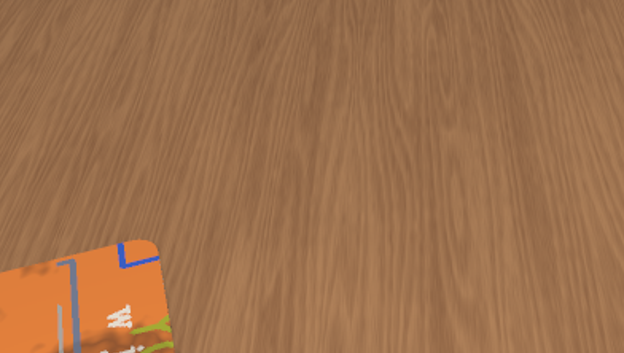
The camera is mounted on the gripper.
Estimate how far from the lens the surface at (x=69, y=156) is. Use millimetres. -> 515 millimetres
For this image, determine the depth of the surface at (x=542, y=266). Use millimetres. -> 407 millimetres
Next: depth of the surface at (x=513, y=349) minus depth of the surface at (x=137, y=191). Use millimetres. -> -110 millimetres
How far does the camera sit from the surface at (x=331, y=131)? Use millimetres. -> 504 millimetres
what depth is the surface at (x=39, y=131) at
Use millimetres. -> 539 millimetres
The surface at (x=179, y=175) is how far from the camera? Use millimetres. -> 489 millimetres
